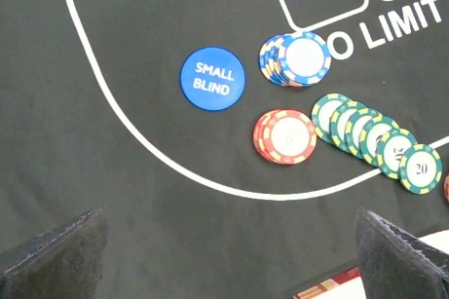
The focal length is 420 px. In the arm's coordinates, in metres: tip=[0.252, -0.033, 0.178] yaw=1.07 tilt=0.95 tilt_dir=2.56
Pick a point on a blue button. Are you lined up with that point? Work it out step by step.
Blue button: at (212, 79)
Spot straight below the gripper: (214, 205)
Error right in the image ≈ -0.003 m
Error up in the image ≈ 0.095 m
Image right, in the arm's axes = (cos(yaw), sin(yaw)) = (cos(1.07), sin(1.07)) = (0.480, 0.877)
Image up, in the arm's axes = (-sin(yaw), cos(yaw)) = (-0.877, 0.480)
Move = error right · image right + error up · image up = -0.003 · (0.480, 0.877) + 0.095 · (-0.877, 0.480) = (-0.085, 0.043) m
Goal = tip + move = (0.252, -0.033) + (-0.085, 0.043) = (0.167, 0.010) m
Length of the move = √((-0.085)² + 0.043²) = 0.095 m
Lined up (within 0.02 m)? 0.095 ≥ 0.02, so no
